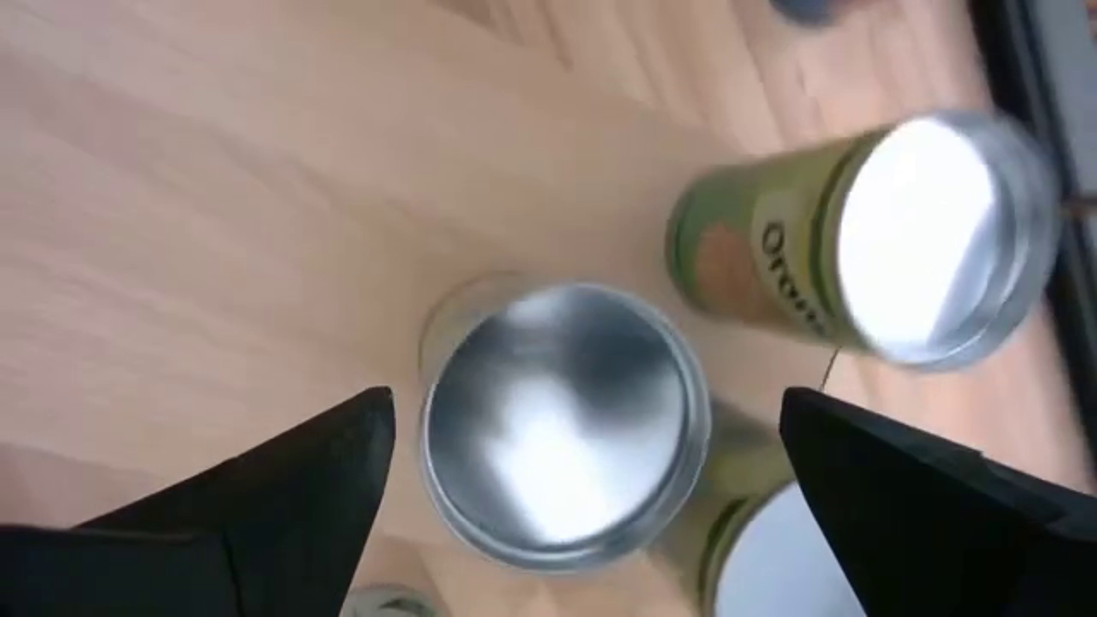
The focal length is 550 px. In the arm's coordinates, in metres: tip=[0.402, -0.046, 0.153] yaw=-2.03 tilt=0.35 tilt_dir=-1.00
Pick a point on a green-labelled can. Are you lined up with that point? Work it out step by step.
Green-labelled can: at (866, 249)
Where the gripper would land: (519, 339)
Error right in the image ≈ 0.075 m
Error up in the image ≈ 0.033 m
Image right, in the arm's axes = (cos(yaw), sin(yaw)) = (cos(-2.03), sin(-2.03)) = (-0.443, -0.896)
Image up, in the arm's axes = (-sin(yaw), cos(yaw)) = (0.896, -0.443)
Move = error right · image right + error up · image up = 0.075 · (-0.443, -0.896) + 0.033 · (0.896, -0.443) = (-0.004, -0.082) m
New position = tip + move = (0.402, -0.046) + (-0.004, -0.082) = (0.398, -0.128) m
Length of the move = √((-0.004)² + (-0.082)²) = 0.082 m
Lined up (within 0.02 m)? 0.082 ≥ 0.02, so no
